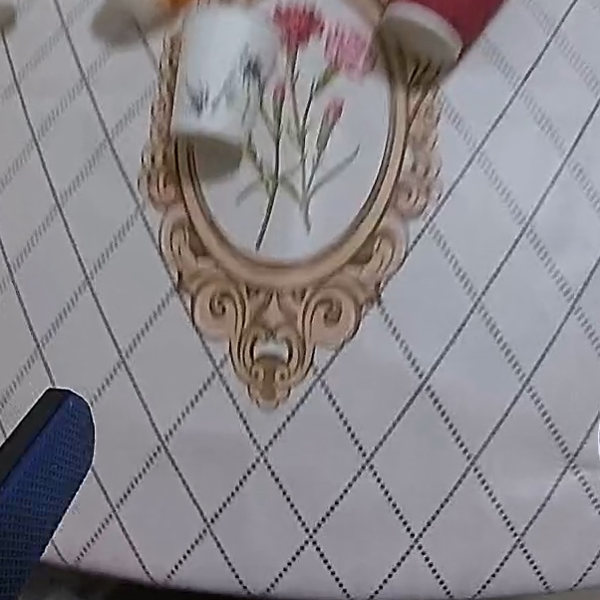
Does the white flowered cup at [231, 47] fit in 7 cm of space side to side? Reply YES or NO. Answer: YES
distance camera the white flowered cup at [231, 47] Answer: ~40 cm
